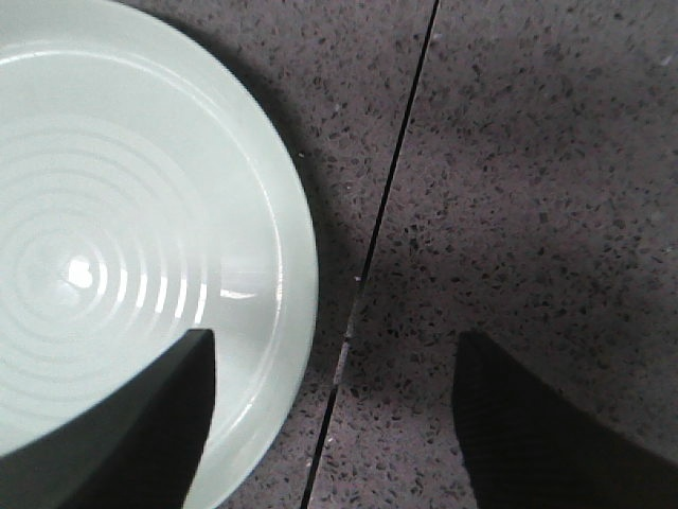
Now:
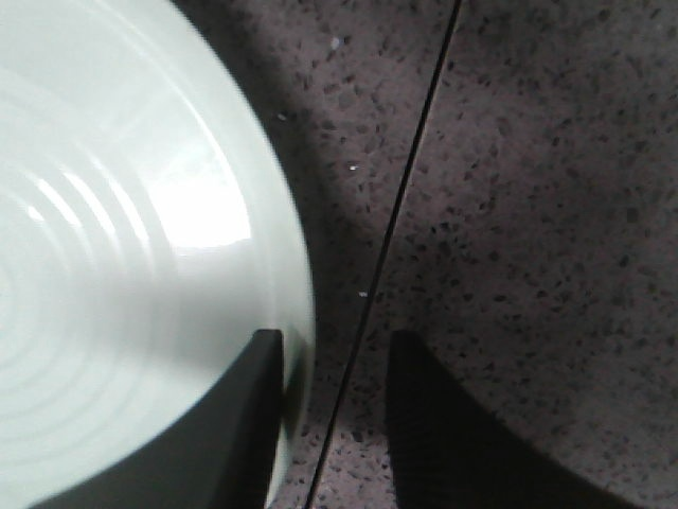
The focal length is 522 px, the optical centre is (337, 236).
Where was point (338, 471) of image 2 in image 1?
[340, 423]
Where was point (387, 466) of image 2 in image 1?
[377, 418]
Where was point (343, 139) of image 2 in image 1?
[342, 168]
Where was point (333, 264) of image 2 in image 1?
[335, 256]
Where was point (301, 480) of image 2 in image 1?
[311, 432]
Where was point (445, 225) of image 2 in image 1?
[414, 226]
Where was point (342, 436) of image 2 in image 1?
[343, 392]
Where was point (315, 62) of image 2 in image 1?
[323, 119]
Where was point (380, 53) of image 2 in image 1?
[366, 113]
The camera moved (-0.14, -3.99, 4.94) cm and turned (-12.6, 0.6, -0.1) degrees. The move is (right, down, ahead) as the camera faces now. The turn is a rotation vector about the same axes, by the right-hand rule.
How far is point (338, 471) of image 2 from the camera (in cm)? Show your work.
Same point in image 1: (340, 423)
Lens distortion: small
Corrected for the turn = (340, 423) rotated by (12.6, -0.6, 0.1) degrees = (334, 301)
Shift in y = 301 - 471 = -170 px
Pixels from centre = 301 - 236 = 65 px
Depth = (focal length * move down - pixels from centre * move ahead) / shift = (522 * (-3.99) - 65 * 4.94) / (-170) = (-2082.78 - 321.1) / (-170) = -2403.88 / (-170) = 14.1 cm
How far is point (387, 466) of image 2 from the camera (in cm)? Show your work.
Same point in image 1: (377, 418)
Lens distortion: small
Corrected for the turn = (377, 418) rotated by (12.6, -0.6, 0.1) degrees = (369, 297)
Shift in y = 297 - 466 = -169 px
Pixels from centre = 297 - 236 = 61 px
Depth = (focal length * move down - pixels from centre * move ahead) / shift = (522 * (-3.99) - 61 * 4.94) / (-169) = (-2082.78 - 301.34) / (-169) = -2384.12 / (-169) = 14.1 cm
